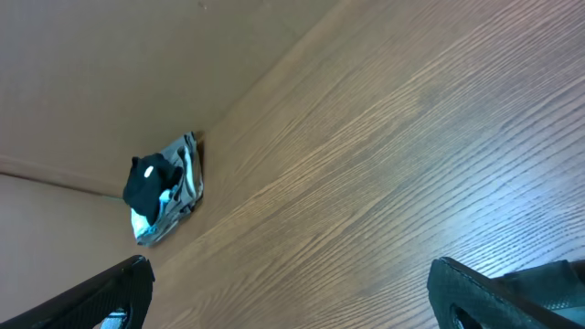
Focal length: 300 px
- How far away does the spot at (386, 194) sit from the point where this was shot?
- 17.3 in
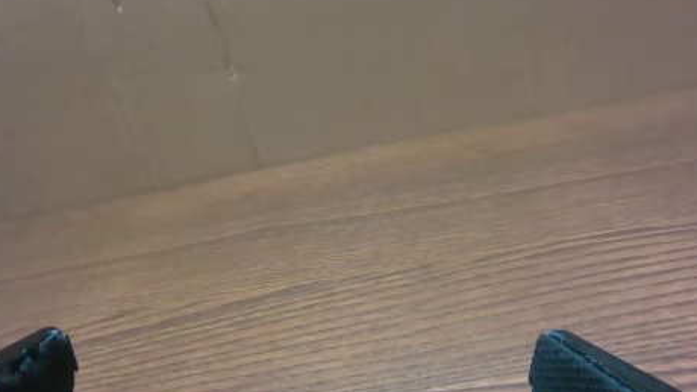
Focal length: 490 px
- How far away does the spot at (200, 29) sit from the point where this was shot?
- 21.4 in
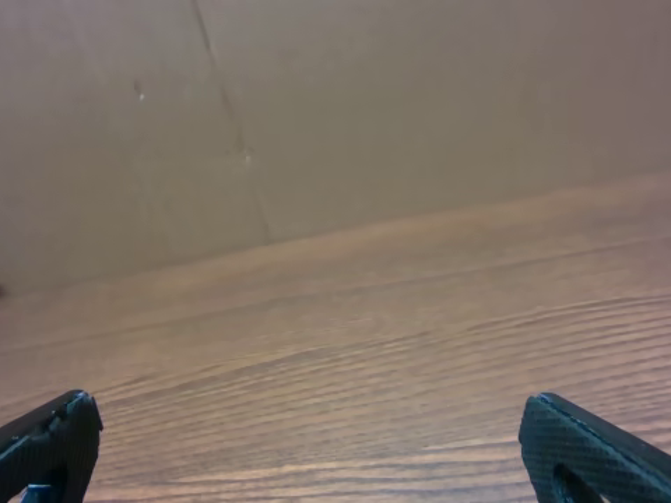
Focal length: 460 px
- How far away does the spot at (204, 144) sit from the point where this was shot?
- 22.6 in
